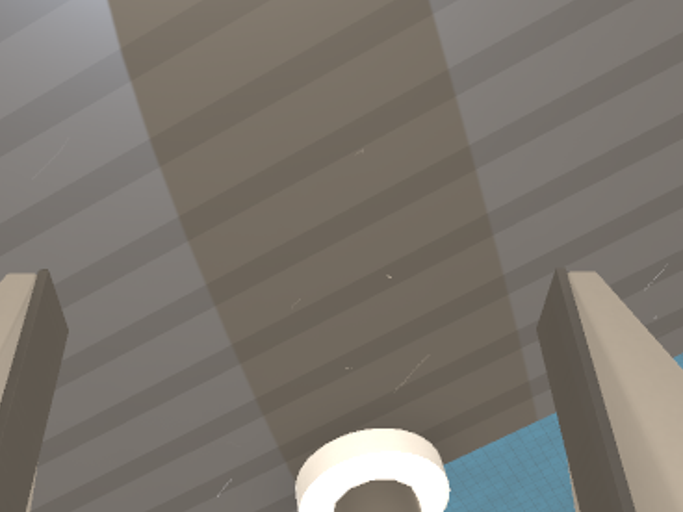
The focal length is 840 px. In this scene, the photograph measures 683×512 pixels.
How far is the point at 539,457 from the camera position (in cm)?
173.3

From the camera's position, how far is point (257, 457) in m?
0.493

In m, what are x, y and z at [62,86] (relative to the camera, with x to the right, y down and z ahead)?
(-0.115, -0.070, 0.339)

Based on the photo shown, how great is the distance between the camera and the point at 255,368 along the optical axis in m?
0.452

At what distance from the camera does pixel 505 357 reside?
0.477 meters

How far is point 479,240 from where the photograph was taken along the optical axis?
424 millimetres

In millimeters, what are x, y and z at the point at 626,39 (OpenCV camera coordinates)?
(126, -96, 370)

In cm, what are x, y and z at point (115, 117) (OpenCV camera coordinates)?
(-9.6, -5.9, 35.2)

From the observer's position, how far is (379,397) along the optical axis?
18.92 inches

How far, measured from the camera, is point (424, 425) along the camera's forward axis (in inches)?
19.70

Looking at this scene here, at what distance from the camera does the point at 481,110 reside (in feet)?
1.244

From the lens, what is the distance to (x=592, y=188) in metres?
0.416
